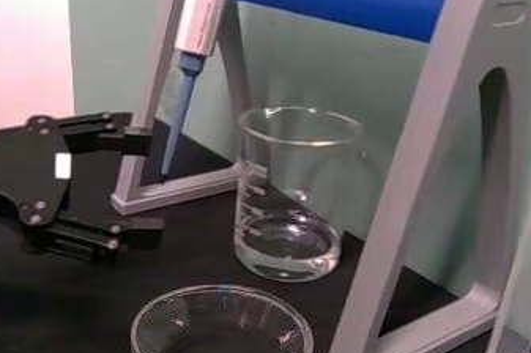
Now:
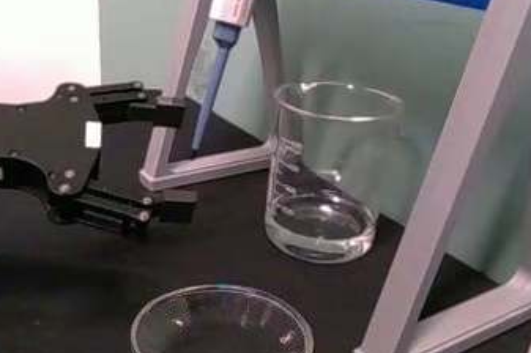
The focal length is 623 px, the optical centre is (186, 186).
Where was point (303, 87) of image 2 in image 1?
[267, 112]
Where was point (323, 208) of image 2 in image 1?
[290, 228]
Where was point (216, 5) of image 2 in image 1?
[182, 35]
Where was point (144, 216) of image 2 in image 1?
[113, 244]
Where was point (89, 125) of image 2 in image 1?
[58, 156]
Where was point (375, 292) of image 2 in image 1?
[341, 309]
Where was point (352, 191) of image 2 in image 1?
[317, 210]
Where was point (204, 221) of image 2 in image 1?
[172, 245]
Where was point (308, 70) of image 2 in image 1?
[272, 94]
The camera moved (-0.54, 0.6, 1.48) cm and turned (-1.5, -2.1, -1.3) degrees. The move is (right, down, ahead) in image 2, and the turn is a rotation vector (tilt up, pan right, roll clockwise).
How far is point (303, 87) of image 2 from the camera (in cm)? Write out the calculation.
Same point in image 1: (267, 112)
Lens distortion: small
Without the rotation = (267, 112) rotated by (1.5, 2.1, 1.3) degrees = (293, 97)
Shift in x = 293 - 303 = -10 px
Pixels from centre = 293 - 186 = 107 px
Depth = (focal length · move right - pixels from centre · move ahead) / shift = (623 · (-0.54) - 107 · 1.48) / (-10) = (-336.42 - 158.36) / (-10) = -494.78 / (-10) = 49.5 cm
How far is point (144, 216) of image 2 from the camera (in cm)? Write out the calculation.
Same point in image 1: (113, 244)
Lens distortion: small
Without the rotation = (113, 244) rotated by (1.5, 2.1, 1.3) degrees = (135, 226)
Shift in y = 226 - 216 = 10 px
Pixels from centre = 226 - 186 = 40 px
Depth = (focal length · move down - pixels from centre · move ahead) / shift = (623 · 0.6 - 40 · 1.48) / 10 = (373.8 - 59.2) / 10 = 314.6 / 10 = 31.5 cm
